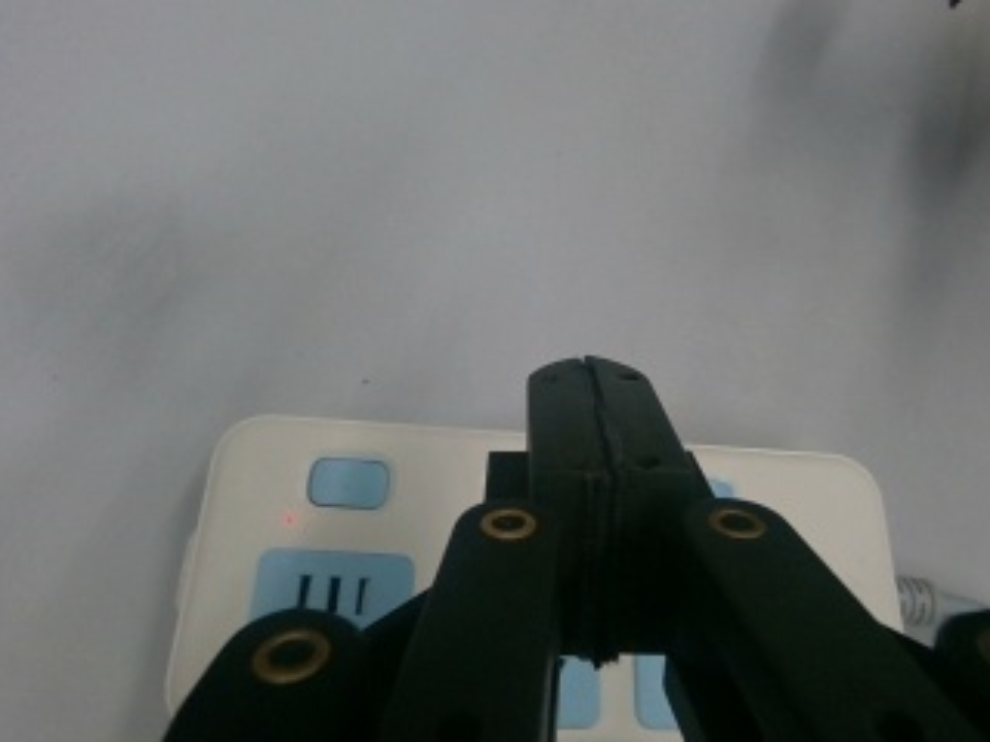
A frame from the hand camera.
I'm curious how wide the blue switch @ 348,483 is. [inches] Probably around 0.5 inches.
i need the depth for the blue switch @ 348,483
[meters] Around 0.158 meters.
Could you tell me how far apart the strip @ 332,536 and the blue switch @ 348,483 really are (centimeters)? approx 1.2 centimeters
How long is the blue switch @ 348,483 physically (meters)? around 0.019 meters
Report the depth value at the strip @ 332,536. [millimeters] Around 153 millimeters.
